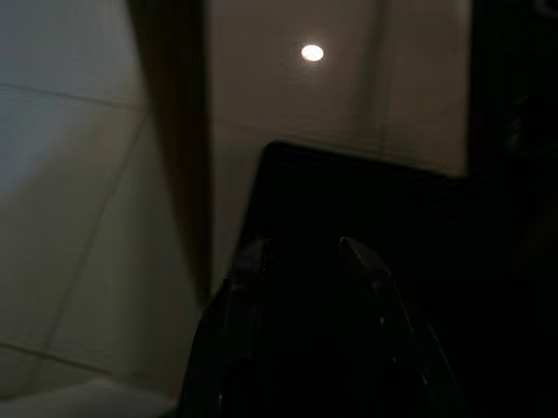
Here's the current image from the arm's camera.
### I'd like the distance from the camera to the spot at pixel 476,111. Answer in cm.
88.6

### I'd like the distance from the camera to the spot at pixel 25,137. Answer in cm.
84.8

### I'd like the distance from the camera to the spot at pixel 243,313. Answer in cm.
7.7

